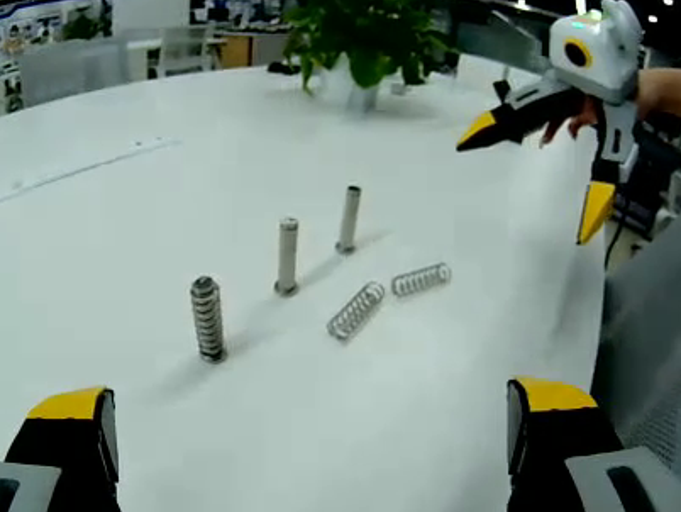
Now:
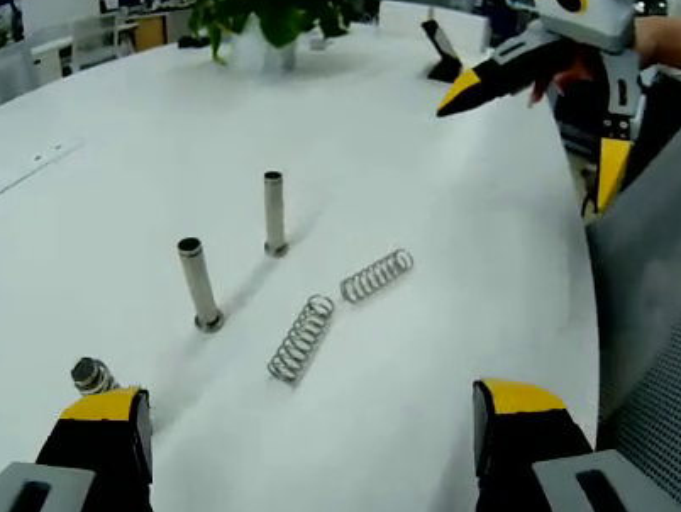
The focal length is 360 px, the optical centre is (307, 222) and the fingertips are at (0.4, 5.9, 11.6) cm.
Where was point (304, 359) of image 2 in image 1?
[355, 326]
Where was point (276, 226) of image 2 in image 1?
[349, 230]
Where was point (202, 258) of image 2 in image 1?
[296, 236]
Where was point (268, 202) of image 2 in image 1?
[346, 209]
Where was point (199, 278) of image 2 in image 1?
[289, 250]
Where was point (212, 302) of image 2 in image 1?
[293, 273]
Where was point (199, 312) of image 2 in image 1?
[280, 279]
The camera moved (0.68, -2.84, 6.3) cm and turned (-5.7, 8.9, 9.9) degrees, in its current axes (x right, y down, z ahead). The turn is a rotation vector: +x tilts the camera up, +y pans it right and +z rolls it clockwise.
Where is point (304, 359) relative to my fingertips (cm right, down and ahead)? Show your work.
Same point in image 1: (355, 326)
Lens distortion: small
Without the rotation = (355, 326) rotated by (5.7, -8.9, -9.9) degrees = (312, 283)
Parallax in y = 283 - 359 = -76 px
Pixels from centre = 283 - 222 = 61 px
Depth = (focal length × move down - pixels from centre × move ahead) / parallax = (360 × (-2.84) - 61 × 6.3) / (-76) = (-1022.4 - 384.3) / (-76) = -1406.7 / (-76) = 18.5 cm
Right of the camera ≈ -0.1 cm
Down from the camera ≈ 7.4 cm
From the fingertips = (right, down, depth) - fingertips = (-0.1, 7.4, 18.5) - (0.4, 5.9, 11.6) = (-0.5, 1.5, 6.9) cm
Would the fingertips close on that exact spot? no
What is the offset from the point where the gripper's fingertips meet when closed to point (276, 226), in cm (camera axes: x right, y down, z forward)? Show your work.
Same point in image 1: (349, 230)
Lens distortion: small
Without the rotation = (349, 230) rotated by (5.7, -8.9, -9.9) degrees = (291, 192)
Parallax in y = 192 - 226 = -34 px
Pixels from centre = 192 - 222 = -30 px
Depth = (focal length × move down - pixels from centre × move ahead) / parallax = (360 × (-2.84) - (-30) × 6.3) / (-34) = (-1022.4 - (-189)) / (-34) = -833.4 / (-34) = 24.5 cm
Right of the camera = (x - centre x) × depth / focal length = (276 - 307) × 24.5 / 360 = -2.1 cm
Down from the camera = (y - centre y) × depth / focal length = (226 - 222) × 24.5 / 360 = 0.3 cm
From the fingertips = (right, down, depth) - fingertips = (-2.1, 0.3, 24.5) - (0.4, 5.9, 11.6) = (-2.5, -5.6, 12.9) cm
Would the fingertips close on that exact spot? no
